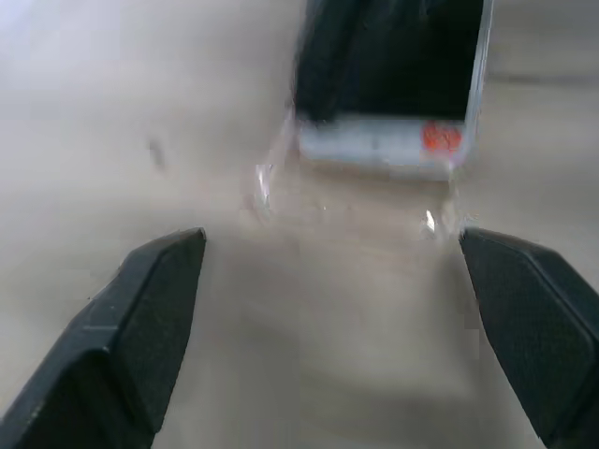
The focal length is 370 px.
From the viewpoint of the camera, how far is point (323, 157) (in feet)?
0.393

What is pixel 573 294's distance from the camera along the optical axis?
2.44 inches

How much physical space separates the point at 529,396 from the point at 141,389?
0.070 metres

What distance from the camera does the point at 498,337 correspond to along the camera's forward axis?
7.9 cm

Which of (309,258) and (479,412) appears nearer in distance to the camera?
(479,412)

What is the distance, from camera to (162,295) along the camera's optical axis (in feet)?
0.230

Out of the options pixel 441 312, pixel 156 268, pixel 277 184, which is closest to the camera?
pixel 156 268

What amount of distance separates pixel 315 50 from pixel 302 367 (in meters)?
0.089

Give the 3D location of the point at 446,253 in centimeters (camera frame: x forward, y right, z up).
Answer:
(10.4, 4.2, -0.8)

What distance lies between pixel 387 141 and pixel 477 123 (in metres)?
0.029

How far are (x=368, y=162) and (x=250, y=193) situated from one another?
3.9 centimetres

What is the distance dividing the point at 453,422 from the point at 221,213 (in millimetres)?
83

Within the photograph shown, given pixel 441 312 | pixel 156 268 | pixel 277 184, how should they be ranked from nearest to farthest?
pixel 156 268
pixel 441 312
pixel 277 184

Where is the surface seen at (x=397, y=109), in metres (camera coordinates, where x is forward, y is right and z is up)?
(0.118, 0.031, 0.037)

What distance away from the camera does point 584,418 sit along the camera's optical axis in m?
0.060

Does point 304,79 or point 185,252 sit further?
point 304,79

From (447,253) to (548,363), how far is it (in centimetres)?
4.4

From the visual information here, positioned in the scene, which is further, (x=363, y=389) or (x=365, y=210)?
(x=365, y=210)

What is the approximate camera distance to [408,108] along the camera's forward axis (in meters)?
0.117

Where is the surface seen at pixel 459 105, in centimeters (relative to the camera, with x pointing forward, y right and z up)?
(11.5, 5.0, 3.8)

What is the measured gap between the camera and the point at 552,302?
0.063m

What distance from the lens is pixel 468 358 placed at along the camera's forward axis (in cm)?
8.8

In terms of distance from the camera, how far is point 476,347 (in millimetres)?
90
